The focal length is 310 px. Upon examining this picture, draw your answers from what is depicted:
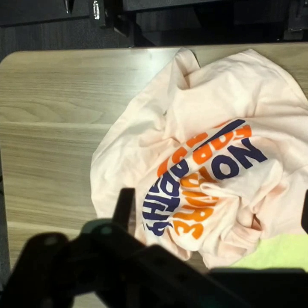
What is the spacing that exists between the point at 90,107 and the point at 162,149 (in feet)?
0.417

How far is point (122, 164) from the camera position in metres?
0.443

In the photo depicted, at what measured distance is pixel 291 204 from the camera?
13.95 inches

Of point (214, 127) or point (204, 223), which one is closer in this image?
point (204, 223)

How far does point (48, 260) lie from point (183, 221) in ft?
0.874

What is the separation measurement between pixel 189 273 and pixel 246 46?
37.1 cm

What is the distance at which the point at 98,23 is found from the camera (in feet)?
1.166

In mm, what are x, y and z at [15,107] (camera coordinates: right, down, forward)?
(-218, -74, 498)

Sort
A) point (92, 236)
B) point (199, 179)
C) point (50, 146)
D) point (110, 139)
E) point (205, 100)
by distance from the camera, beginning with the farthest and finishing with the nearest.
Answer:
point (50, 146), point (110, 139), point (205, 100), point (199, 179), point (92, 236)

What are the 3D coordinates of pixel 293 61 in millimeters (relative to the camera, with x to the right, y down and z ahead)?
(173, -115, 386)

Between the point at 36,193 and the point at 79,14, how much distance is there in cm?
28.5

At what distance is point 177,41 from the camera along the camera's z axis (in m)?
1.017

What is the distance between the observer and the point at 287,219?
0.361 metres

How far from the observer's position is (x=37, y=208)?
1.714ft

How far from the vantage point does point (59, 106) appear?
0.479 metres

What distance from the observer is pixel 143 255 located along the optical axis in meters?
0.093

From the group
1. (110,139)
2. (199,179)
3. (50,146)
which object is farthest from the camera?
(50,146)

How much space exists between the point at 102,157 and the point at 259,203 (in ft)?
0.730

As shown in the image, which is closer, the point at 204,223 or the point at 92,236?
the point at 92,236

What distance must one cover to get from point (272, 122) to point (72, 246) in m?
0.320

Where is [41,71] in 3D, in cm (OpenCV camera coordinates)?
(-17.0, -12.4, 47.6)

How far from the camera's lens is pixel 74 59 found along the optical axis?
1.508ft

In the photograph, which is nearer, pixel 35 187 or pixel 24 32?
pixel 35 187
